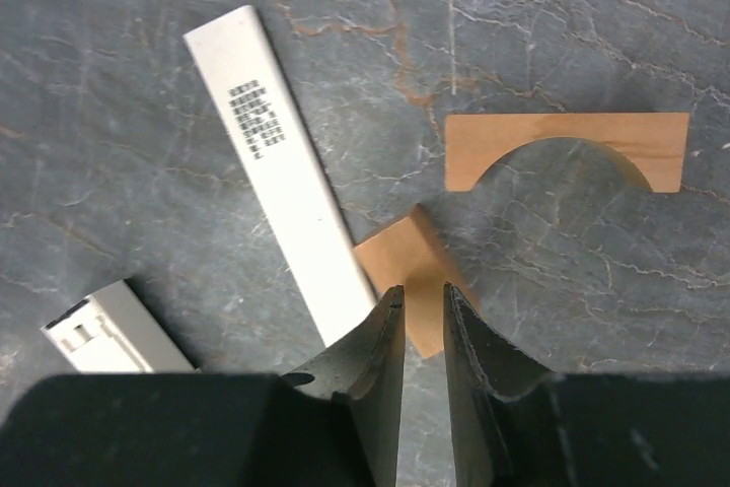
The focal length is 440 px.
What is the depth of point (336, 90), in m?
0.165
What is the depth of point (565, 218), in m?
0.170
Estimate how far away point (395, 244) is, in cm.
15.3
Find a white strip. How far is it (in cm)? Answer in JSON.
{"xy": [228, 45], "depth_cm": 16.1}
